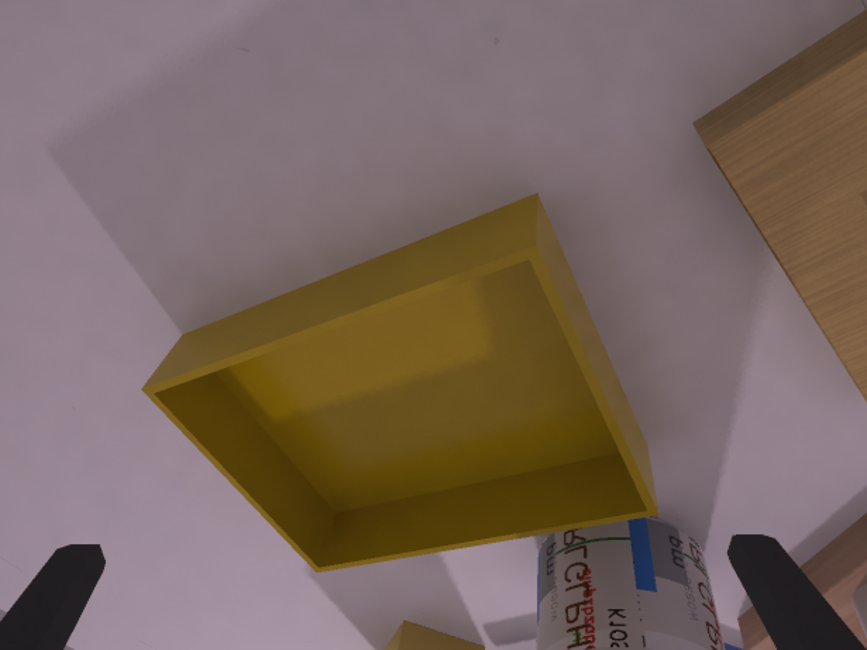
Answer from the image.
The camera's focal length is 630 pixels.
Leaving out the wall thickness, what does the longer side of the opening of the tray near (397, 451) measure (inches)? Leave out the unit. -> 5
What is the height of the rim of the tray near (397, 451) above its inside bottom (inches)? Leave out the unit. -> 1
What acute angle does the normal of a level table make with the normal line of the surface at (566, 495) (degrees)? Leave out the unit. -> 90
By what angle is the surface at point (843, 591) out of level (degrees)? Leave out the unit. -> 1
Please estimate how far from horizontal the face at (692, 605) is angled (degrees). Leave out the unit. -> 90
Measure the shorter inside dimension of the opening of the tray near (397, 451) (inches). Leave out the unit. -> 4
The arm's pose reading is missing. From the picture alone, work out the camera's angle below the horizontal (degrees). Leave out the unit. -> 53
